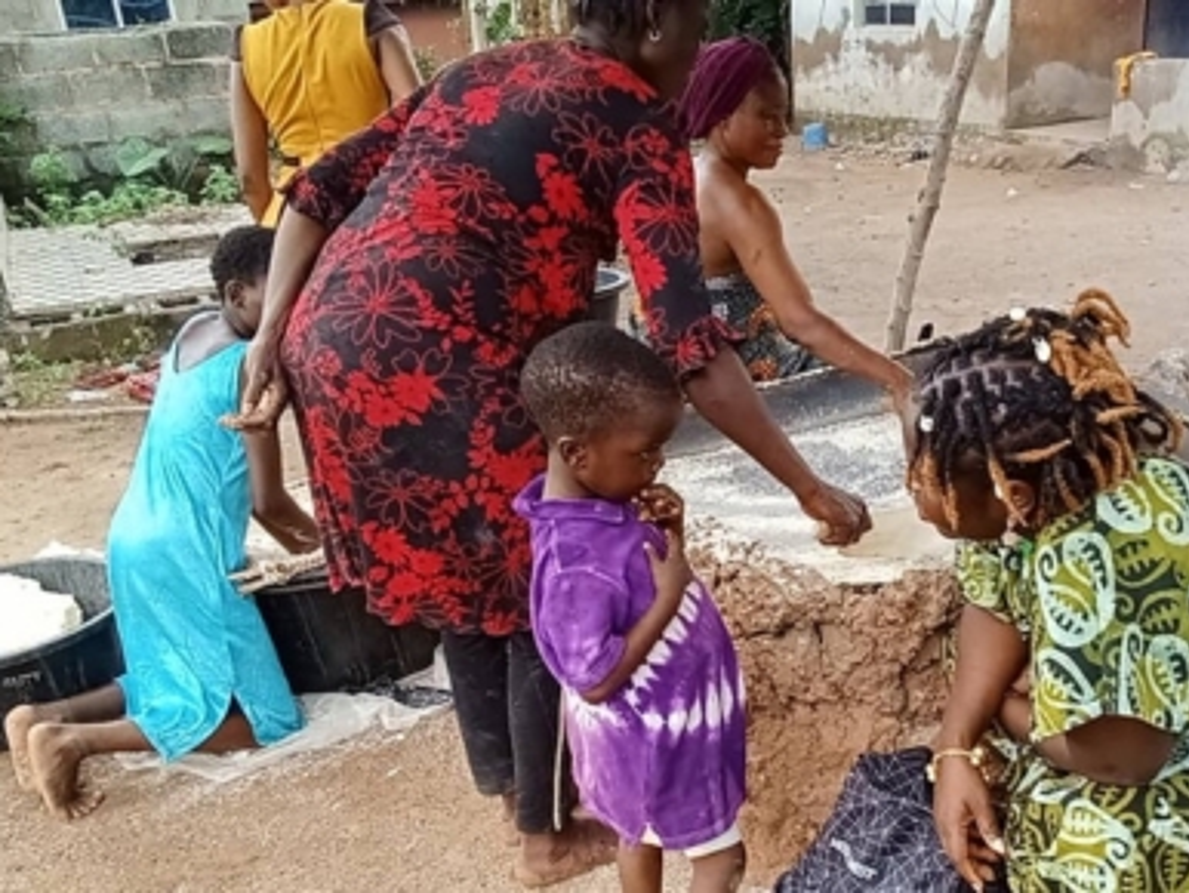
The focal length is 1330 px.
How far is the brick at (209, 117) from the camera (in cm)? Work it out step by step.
Endpoints: (182, 117), (230, 117)
True size ≈ 30.0 cm
Size in pixels = 230 - 182 = 48 px
Distance = focal length · true size / size in pixels = 1330 · 30.0 / 48 = 831.2 cm
